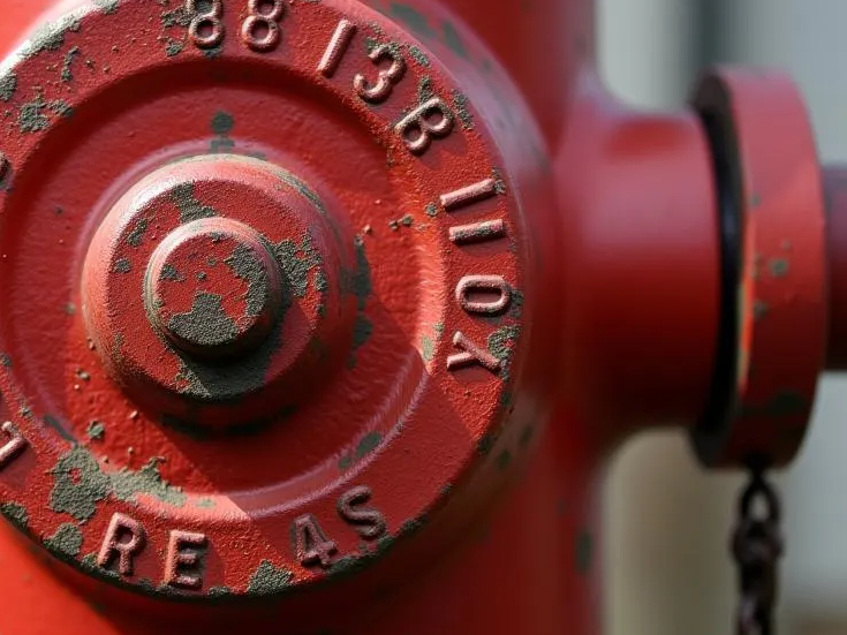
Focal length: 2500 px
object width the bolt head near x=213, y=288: 3.9 cm
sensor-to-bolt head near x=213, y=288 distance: 69.6 cm
